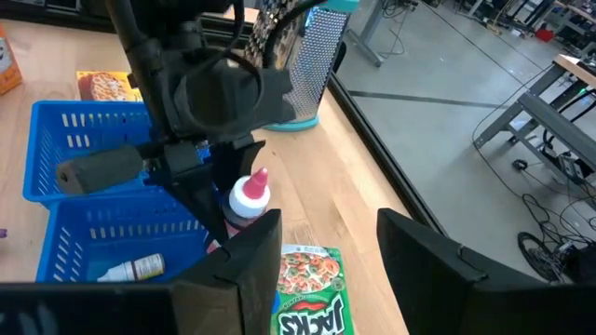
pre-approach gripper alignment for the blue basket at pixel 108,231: Left: 6.9 inches, down: 3.3 inches.
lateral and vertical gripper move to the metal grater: Left: 0.1 inches, up: 2.7 inches.
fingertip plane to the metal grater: 12.0 inches.
